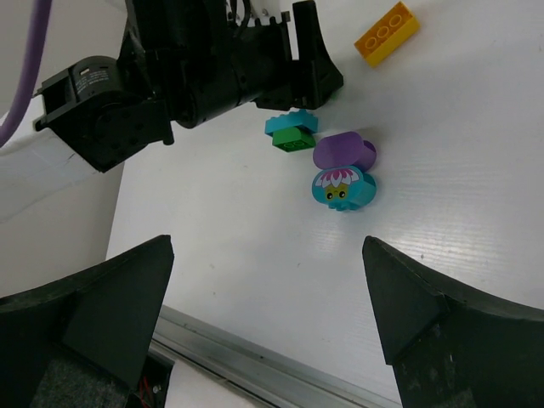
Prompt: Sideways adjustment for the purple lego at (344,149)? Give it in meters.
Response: Something like 0.074 m to the right.

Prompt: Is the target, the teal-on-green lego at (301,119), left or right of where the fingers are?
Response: Pretty sure it's right.

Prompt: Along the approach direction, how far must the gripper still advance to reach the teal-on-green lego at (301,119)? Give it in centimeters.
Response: About 25.7 cm, forward only.

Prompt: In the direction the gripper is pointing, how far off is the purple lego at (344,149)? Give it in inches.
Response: 7.5 in ahead.

